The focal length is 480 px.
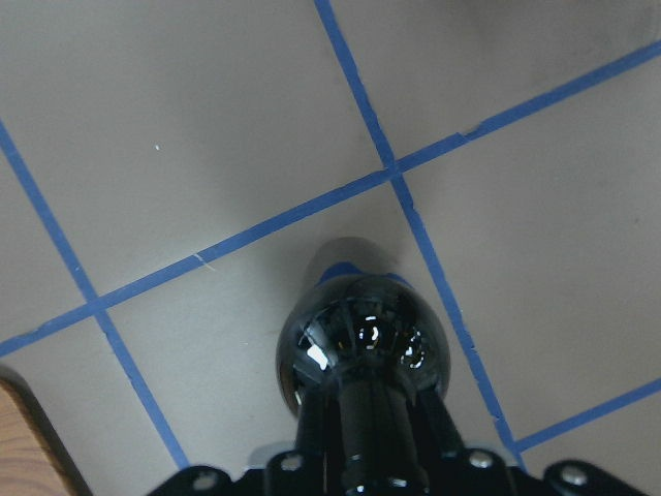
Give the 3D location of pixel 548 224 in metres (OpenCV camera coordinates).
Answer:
(0.158, -0.018, 0.351)

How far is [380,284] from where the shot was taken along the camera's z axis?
0.651ft

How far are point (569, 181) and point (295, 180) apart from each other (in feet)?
0.649

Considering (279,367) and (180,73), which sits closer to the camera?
(279,367)

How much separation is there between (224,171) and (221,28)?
95 millimetres

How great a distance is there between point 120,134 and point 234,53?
9.8 centimetres

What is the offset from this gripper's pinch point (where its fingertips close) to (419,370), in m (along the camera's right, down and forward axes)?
(0.020, -0.013, 0.018)

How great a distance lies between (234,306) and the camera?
355 millimetres

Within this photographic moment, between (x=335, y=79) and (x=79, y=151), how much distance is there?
186 millimetres

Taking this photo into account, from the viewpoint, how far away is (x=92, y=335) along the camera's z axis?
355mm

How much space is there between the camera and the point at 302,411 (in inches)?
5.67

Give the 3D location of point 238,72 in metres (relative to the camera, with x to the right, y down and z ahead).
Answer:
(-0.065, -0.122, 0.329)

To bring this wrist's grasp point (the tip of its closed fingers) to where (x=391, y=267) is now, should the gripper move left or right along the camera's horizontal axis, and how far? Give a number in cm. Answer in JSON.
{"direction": "right", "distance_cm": 3.1}

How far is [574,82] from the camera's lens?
337 millimetres

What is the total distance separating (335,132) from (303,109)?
0.090 ft

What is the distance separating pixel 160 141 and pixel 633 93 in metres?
0.336

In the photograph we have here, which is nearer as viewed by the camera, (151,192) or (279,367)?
(279,367)

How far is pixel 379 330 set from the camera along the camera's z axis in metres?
0.177

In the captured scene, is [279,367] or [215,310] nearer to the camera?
[279,367]

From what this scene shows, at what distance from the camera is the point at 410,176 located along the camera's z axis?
34.3 centimetres

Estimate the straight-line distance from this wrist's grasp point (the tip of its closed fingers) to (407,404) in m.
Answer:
0.020

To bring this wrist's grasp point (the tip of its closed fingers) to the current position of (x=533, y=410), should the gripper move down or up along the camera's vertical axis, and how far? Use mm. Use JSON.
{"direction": "down", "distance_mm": 68}

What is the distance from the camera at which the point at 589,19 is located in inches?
13.00

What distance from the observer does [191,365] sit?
0.361 meters

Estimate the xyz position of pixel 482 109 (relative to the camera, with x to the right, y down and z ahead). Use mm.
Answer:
(105, -99, 337)
